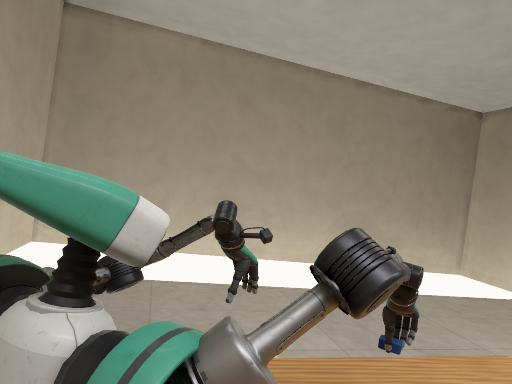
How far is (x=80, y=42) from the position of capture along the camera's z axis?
18.771ft

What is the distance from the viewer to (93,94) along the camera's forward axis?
581.5 centimetres

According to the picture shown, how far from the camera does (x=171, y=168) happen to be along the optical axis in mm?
6246

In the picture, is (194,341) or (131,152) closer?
(194,341)

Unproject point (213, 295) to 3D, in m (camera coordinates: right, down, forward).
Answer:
(-0.539, 1.313, 4.222)

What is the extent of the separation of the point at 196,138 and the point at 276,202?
2057mm

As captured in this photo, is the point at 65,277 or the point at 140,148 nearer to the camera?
the point at 65,277

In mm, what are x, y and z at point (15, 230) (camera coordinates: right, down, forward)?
(-3564, 571, 4931)

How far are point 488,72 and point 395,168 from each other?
98.67 inches

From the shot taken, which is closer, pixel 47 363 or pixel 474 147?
pixel 47 363

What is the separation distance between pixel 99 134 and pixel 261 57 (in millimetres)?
3408

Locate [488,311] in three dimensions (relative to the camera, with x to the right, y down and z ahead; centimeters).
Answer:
(370.5, 190.4, 530.3)

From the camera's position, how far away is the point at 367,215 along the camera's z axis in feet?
24.61

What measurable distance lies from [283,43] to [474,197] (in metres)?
6.08

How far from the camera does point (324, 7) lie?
4722 mm

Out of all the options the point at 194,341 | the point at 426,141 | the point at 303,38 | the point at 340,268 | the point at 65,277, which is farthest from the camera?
the point at 426,141

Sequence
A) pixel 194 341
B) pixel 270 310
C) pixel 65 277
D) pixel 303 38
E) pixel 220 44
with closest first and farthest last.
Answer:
pixel 194 341 → pixel 65 277 → pixel 270 310 → pixel 303 38 → pixel 220 44

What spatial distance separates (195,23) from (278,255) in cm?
465.0

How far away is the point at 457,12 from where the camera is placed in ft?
14.46

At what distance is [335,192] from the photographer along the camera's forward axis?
724.5 centimetres

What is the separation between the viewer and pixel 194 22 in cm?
571.3

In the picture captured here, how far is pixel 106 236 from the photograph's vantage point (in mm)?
423

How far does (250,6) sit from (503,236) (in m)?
7.19
